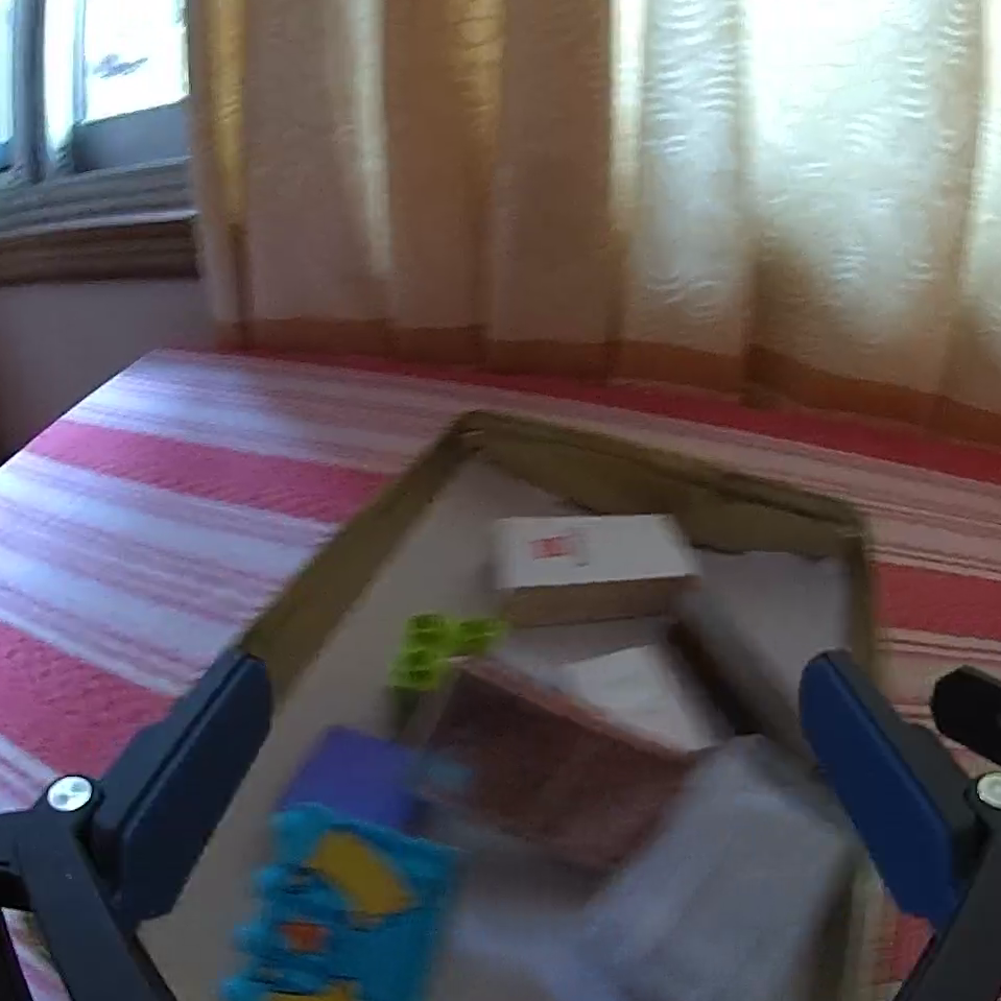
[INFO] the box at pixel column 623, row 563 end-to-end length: 8.1 cm.
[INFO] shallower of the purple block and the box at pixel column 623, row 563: The purple block.
